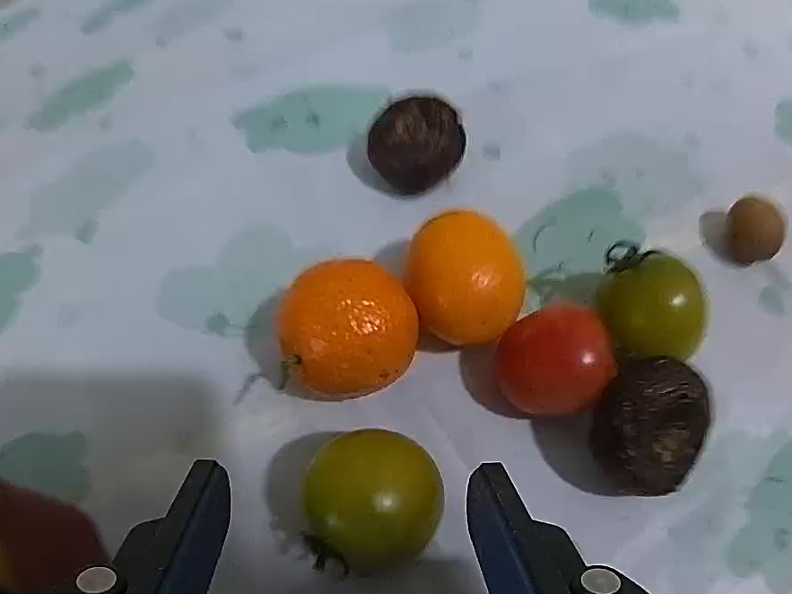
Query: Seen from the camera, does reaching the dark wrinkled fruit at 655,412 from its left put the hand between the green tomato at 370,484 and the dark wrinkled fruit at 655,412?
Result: yes
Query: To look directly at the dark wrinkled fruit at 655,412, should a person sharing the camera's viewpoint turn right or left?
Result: right
